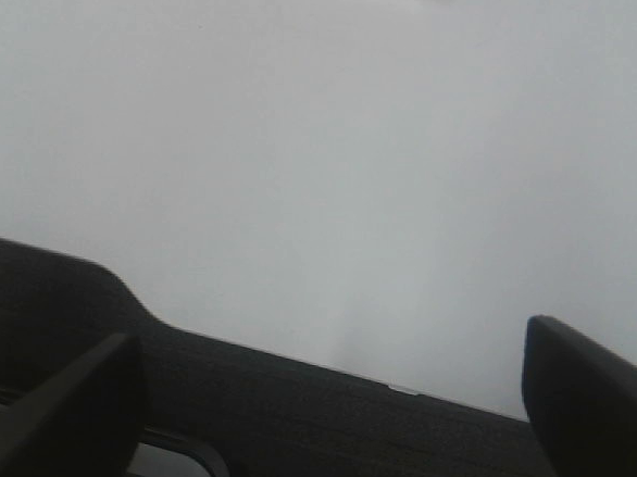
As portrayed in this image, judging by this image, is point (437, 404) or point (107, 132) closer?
point (437, 404)

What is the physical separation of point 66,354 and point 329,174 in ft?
0.606

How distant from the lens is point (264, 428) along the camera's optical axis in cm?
30.7

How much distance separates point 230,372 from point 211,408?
22 mm

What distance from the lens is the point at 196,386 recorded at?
30.9 cm

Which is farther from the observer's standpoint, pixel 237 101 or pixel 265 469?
pixel 237 101

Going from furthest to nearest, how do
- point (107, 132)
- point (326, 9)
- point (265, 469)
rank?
point (326, 9) → point (107, 132) → point (265, 469)

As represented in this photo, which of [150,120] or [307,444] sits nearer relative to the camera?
[307,444]

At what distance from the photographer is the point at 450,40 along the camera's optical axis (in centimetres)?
36.4

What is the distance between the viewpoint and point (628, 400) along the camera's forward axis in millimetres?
84

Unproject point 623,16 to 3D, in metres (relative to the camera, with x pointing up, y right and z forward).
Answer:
(0.154, 0.212, 0.374)

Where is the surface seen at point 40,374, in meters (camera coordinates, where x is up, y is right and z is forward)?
(-0.077, -0.158, 0.318)

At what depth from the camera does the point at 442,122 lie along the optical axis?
34.9cm

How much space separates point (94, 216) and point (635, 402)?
0.305 meters

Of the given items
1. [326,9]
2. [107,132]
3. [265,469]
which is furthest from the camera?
[326,9]

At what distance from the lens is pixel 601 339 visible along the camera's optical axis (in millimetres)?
320

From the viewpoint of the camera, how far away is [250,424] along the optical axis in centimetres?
30.7

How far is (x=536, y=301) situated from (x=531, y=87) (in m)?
0.142

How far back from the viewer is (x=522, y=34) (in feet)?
1.205

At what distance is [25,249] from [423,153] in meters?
0.245

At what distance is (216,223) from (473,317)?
162 millimetres

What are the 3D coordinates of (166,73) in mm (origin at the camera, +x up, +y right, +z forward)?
(106, -97, 349)

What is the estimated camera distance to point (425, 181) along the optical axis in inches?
13.34
